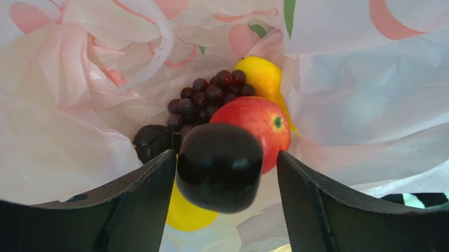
Tell me whether the jaws would still fall short of the red apple at 263,126 once pushed 6.8 cm along their axis.
=> No
How much left-right adjustment before the fingers are lined up with the red apple at 263,126?
=> Right 3.3 cm
how far ahead of the gripper tips is the mango at 263,78 along its axis
=> ~14.5 cm
What's the distance from the claw tips to the yellow citrus at 189,212?
=> ~9.5 cm
Left of the end effector or right of it, where's the mango at 263,78?
=> Right
how far left-right is the dark plum at 218,168 relative to the hand
=> Left 0.4 cm
Give the depth of the dark plum at 218,168 relative to the camera.
=> ~13.5 cm
